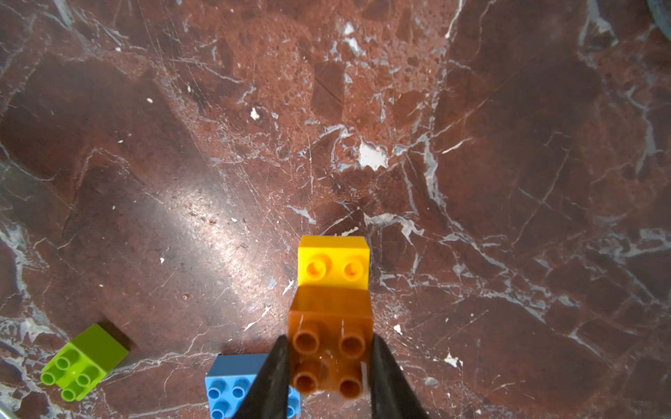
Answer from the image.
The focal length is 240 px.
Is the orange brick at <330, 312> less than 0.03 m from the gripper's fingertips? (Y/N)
Y
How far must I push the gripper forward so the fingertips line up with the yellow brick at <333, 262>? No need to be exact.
approx. 2 cm
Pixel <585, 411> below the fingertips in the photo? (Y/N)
Y
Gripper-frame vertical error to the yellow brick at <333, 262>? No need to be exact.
2 cm up
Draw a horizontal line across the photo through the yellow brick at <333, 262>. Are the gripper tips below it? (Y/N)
Y
